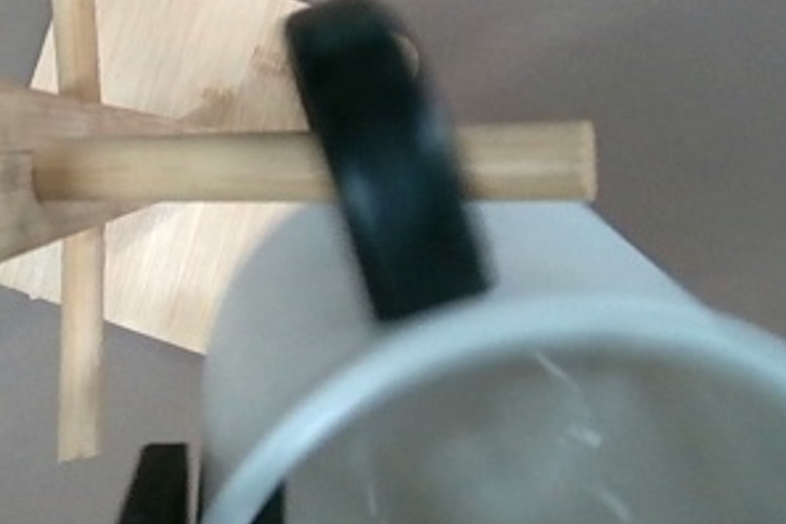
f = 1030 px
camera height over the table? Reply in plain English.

The camera is at 18.2 inches.

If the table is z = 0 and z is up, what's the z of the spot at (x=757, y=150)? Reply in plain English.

It's 0.0 inches up.

